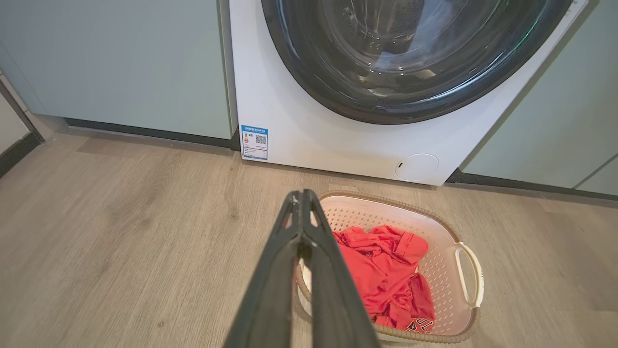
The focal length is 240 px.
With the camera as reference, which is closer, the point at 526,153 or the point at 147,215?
the point at 147,215

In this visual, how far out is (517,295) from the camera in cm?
53.6

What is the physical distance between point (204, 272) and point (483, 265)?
0.660 metres

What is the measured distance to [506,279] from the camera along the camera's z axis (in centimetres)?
56.2

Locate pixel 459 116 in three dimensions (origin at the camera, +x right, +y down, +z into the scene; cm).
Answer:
(34.3, -11.4, 53.0)

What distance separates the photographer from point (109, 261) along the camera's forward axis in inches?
18.53

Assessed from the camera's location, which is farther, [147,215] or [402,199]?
[402,199]

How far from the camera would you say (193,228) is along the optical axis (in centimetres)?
54.5

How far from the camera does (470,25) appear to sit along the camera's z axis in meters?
0.404

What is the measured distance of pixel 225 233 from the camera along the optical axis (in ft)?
1.793

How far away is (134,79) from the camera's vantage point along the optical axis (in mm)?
525

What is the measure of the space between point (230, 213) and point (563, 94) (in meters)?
0.810

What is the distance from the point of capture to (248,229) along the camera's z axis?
0.561 metres

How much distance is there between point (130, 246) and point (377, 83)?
62.1 cm

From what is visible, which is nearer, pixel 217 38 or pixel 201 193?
pixel 217 38

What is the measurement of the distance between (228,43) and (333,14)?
20.8cm

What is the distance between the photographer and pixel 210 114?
0.585 meters

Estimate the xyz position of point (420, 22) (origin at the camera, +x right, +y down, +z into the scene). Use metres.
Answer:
(0.204, -0.261, 0.421)

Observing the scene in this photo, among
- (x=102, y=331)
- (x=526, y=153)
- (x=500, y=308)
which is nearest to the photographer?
(x=102, y=331)

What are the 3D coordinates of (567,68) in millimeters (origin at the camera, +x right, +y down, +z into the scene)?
(530, -201, 451)

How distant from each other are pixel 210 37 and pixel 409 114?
426 mm

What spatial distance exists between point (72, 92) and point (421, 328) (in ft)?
3.043

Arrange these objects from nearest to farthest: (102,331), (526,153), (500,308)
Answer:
(102,331), (500,308), (526,153)
